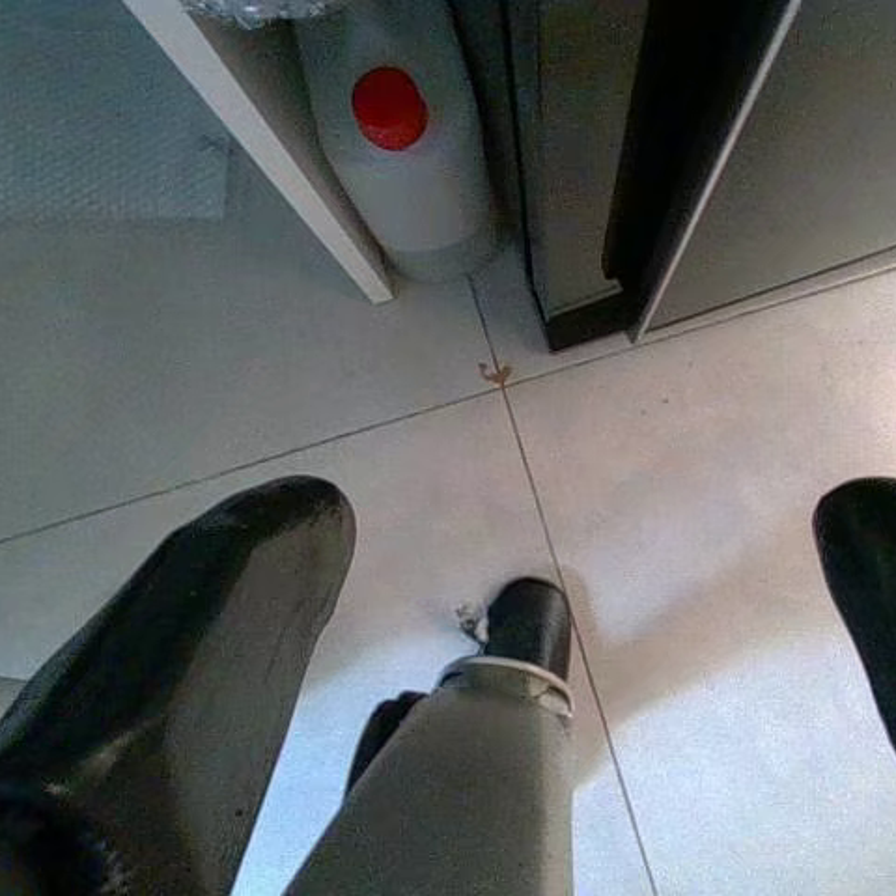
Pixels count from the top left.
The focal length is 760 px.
Question: From this vantage point, how far off is the red cap at (398, 131)?
[A] 46.3 centimetres [B] 84.1 centimetres [C] 25.4 centimetres [D] 14.0 centimetres
Answer: [A]

Question: Would a 1.8 centimetres slot accommodate the red cap at (398, 131) widthwise?
[A] No [B] Yes
Answer: [A]

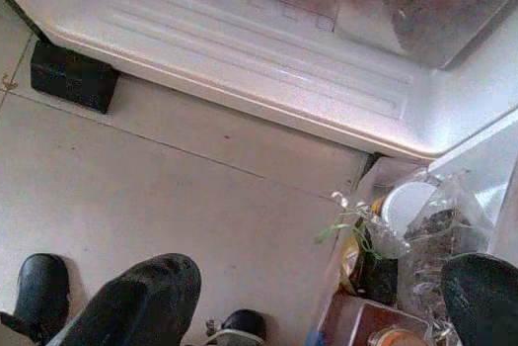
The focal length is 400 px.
Question: From this vantage point, how far off is the black block at (73, 74)?
[A] 90.9 centimetres [B] 58.7 centimetres
Answer: [B]

Question: Would a 4 centimetres slot accommodate the black block at (73, 74) widthwise?
[A] No [B] Yes
Answer: [A]

